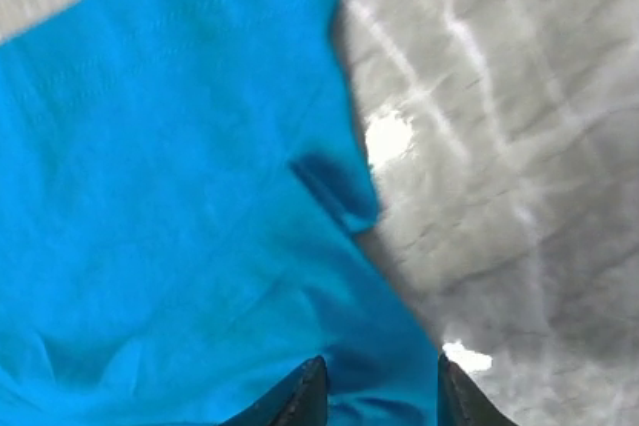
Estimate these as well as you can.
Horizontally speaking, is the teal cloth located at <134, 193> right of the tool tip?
no

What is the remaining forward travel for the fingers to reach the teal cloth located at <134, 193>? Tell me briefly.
Around 52 mm to go.

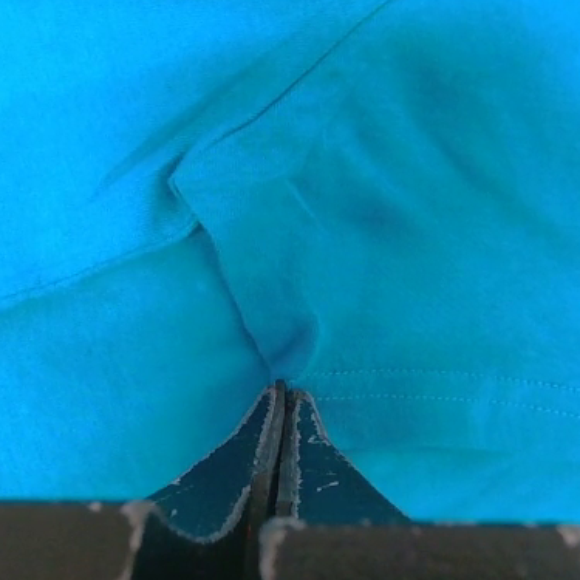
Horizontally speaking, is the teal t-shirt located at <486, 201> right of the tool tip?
yes

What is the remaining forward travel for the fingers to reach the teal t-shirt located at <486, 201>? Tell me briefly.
Around 45 mm to go.

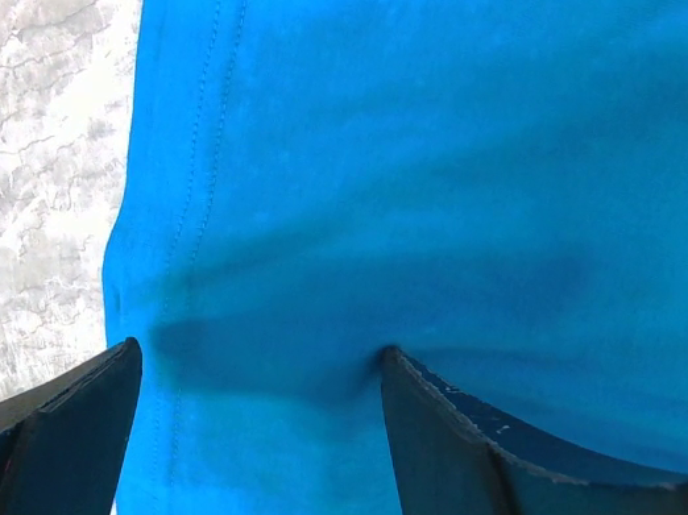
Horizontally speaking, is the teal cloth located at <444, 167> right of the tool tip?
yes

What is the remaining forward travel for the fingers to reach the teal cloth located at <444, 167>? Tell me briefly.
Around 27 mm to go.

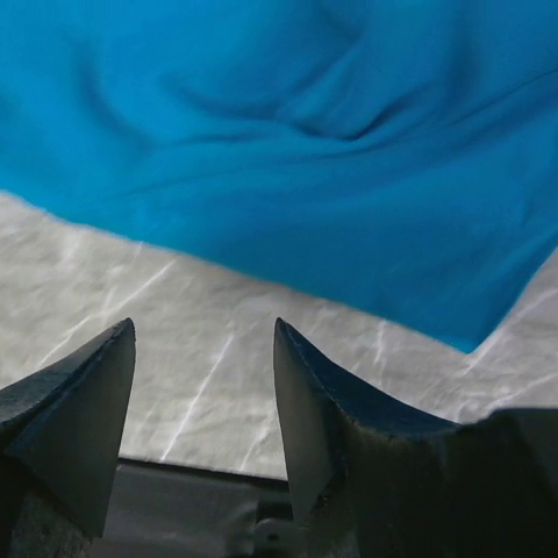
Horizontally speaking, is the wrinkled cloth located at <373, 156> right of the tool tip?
yes

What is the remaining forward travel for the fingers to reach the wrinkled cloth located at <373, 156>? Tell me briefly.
Around 44 mm to go.

